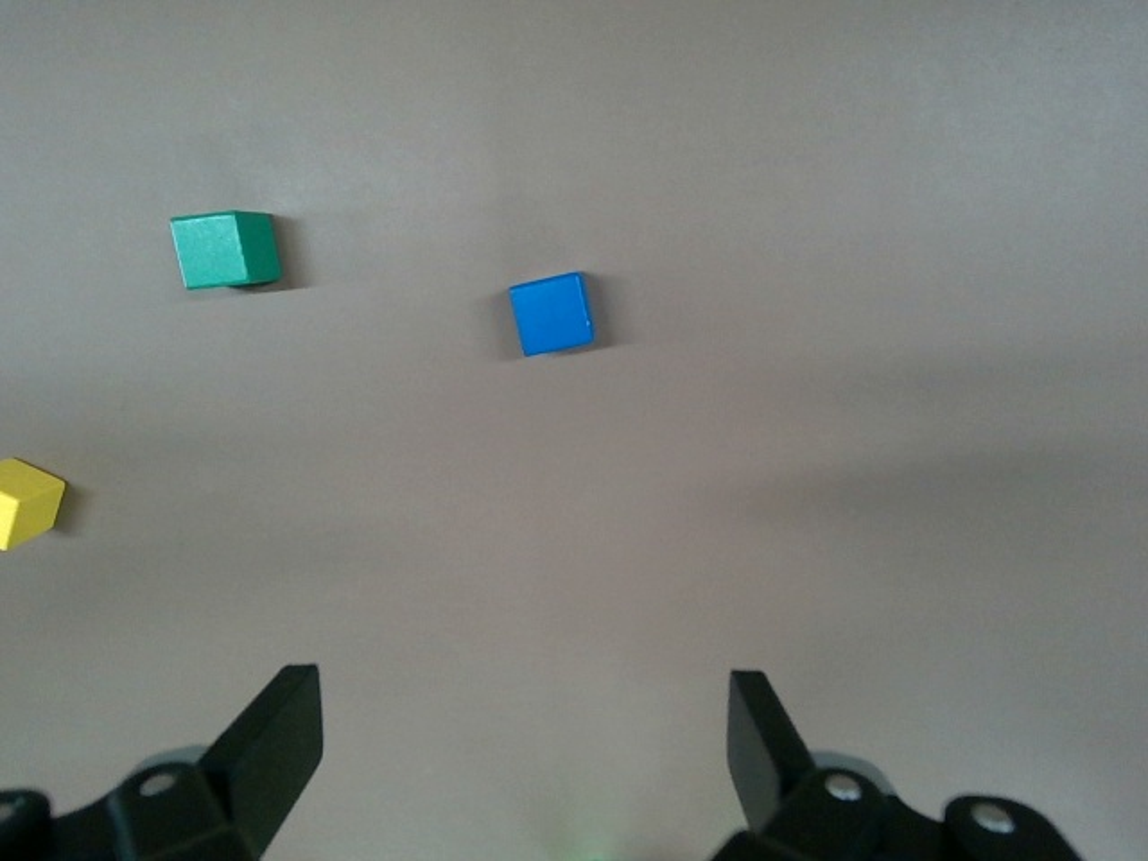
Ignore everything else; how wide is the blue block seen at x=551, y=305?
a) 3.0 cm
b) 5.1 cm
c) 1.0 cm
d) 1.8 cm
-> b)
